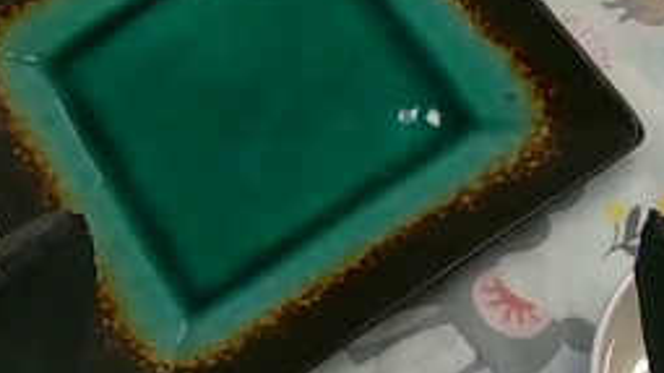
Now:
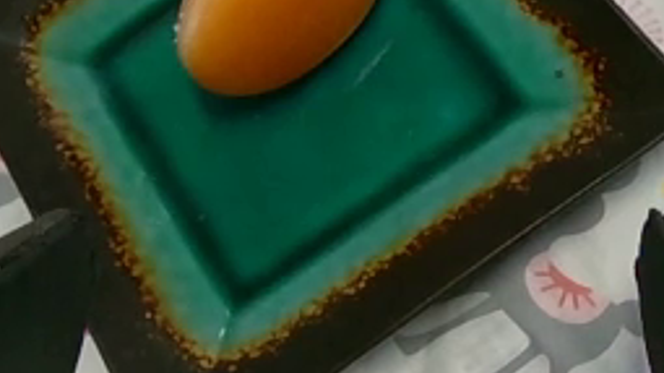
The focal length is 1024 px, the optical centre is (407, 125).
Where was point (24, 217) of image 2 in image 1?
out of view
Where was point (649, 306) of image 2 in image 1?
on the gripper
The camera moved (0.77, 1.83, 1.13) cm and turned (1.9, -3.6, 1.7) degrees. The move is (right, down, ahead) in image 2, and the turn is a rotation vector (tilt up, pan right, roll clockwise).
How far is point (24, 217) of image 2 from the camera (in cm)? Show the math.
Same point in image 1: out of view, so can't triangulate
Depth by eye ≈ 38.5 cm
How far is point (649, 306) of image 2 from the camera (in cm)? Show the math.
Same point in image 1: it moves with the camera, so can't triangulate
Depth by eye ≈ 14.3 cm
